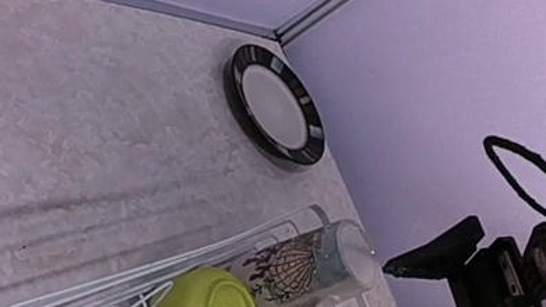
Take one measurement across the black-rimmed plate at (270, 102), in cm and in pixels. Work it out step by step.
Physical span ≈ 21.5 cm
Opposite edges: (234, 52), (313, 163)
Span in the image = √((313 - 234)² + (163 - 52)²) = 136 px
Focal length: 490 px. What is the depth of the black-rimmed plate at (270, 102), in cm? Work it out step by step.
Distance from the camera = focal length · physical span / span in the image = 490 · 21.5 / 136 = 77.5 cm
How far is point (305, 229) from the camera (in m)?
0.72
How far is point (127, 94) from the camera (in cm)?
57.3
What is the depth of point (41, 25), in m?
0.52
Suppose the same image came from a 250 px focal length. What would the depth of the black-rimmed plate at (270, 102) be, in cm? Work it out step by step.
Distance from the camera = focal length · physical span / span in the image = 250 · 21.5 / 136 = 39.5 cm
